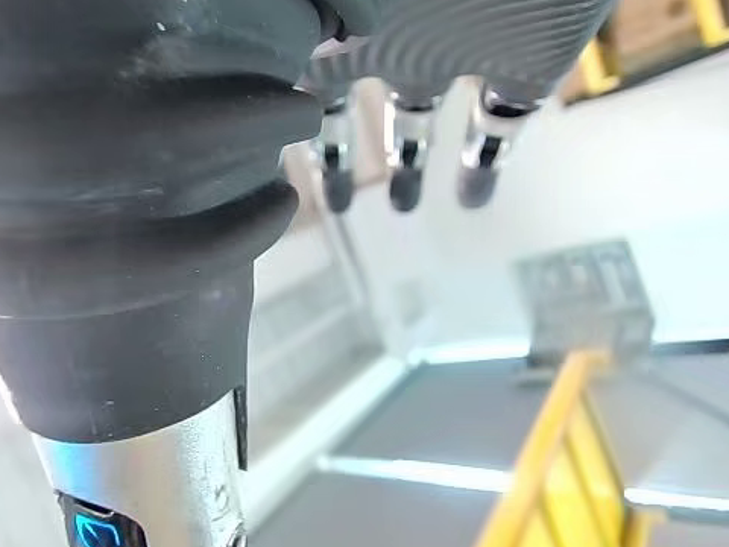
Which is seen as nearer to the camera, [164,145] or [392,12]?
[164,145]

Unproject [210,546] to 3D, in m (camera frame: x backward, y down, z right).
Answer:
(-0.078, 0.046, -0.026)

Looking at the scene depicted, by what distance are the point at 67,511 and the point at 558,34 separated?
0.377ft

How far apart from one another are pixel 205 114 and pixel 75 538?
66mm

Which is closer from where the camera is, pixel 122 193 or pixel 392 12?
pixel 122 193

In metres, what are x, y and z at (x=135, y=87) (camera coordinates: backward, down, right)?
(-0.050, -0.021, -0.025)

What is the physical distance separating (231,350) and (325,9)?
0.056 m

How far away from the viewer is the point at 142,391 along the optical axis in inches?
2.77

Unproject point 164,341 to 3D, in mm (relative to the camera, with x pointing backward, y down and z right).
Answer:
(-71, 11, -31)

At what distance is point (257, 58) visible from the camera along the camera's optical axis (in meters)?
0.061

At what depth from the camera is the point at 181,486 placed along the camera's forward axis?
77 mm

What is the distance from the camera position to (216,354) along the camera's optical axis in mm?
78

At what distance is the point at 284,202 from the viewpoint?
0.072m

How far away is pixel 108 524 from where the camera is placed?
0.068m

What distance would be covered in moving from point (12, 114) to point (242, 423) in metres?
0.071

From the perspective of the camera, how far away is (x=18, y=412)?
0.227 feet

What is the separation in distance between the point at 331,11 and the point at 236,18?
1.5 cm

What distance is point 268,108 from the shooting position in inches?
2.51

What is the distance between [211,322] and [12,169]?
0.037 m

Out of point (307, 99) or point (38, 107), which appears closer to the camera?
point (38, 107)

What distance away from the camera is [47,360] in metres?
0.059
